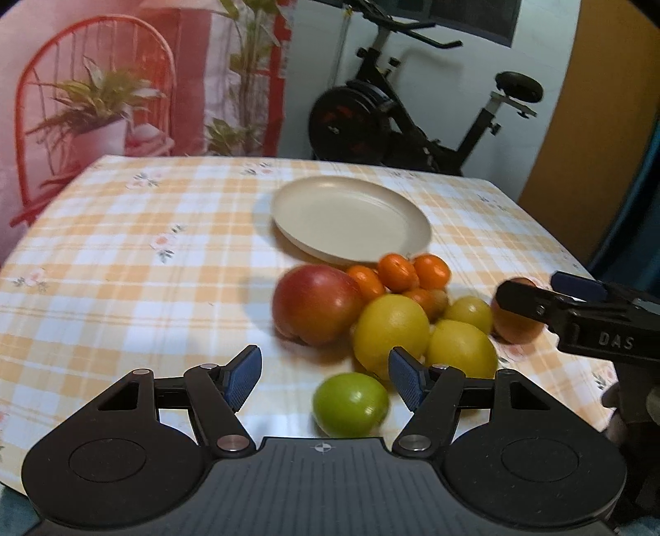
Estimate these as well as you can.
[request] Comparing closeness to the camera, which of these claims is accurate: the black exercise bike at pixel (351, 118) is nearer or the yellow fruit at pixel (392, 320) is nearer?
[reply] The yellow fruit is nearer
[request] With y measured upward from the image's bottom edge, which of the black exercise bike at pixel (351, 118) or the yellow fruit at pixel (392, 320) comes first when sorting by y descending?
[reply] The black exercise bike
[request] Reading the photo row by row from the top, which of the black exercise bike at pixel (351, 118) or the yellow fruit at pixel (392, 320) would you reach first?
[reply] The black exercise bike
